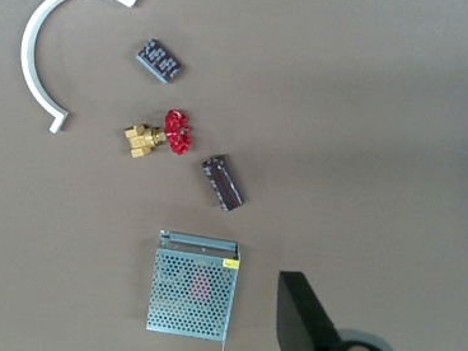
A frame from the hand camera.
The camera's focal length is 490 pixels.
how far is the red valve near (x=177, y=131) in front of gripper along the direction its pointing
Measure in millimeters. Approx. 394 millimeters.
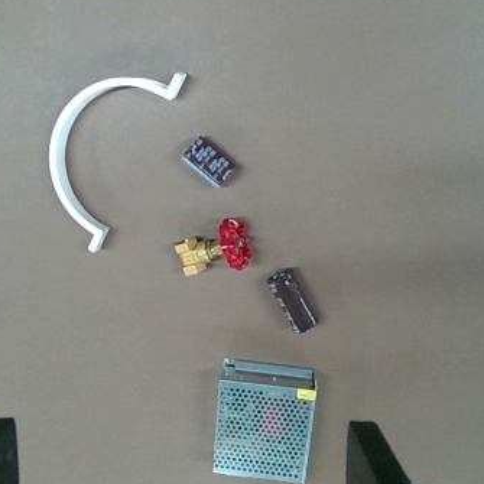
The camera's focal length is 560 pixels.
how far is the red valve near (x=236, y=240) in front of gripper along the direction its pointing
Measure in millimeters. Approx. 380 millimeters.
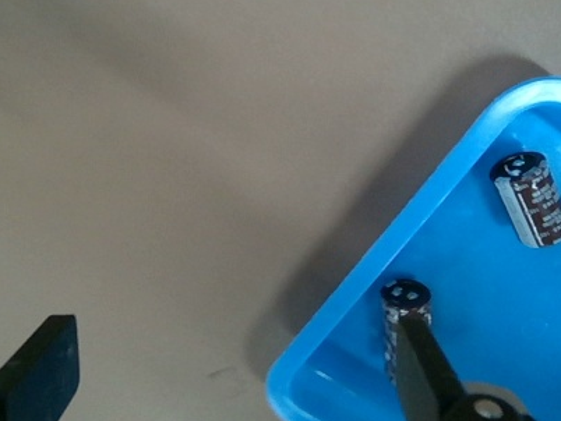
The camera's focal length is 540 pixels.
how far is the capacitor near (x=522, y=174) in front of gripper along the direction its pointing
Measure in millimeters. Approx. 120 millimeters.
